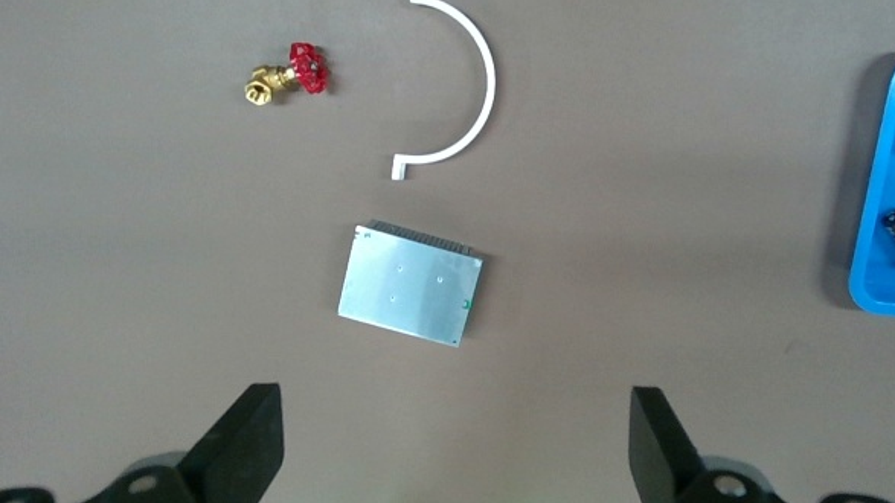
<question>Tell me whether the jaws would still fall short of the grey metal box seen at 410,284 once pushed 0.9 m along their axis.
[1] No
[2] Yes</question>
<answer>[1]</answer>
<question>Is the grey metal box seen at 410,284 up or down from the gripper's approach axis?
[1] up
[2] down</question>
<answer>[2]</answer>
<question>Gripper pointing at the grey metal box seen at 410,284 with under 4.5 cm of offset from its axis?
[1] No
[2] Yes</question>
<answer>[1]</answer>
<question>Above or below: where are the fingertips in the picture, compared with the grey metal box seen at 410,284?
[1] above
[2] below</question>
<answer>[2]</answer>
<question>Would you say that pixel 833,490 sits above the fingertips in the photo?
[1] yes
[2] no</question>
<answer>[2]</answer>
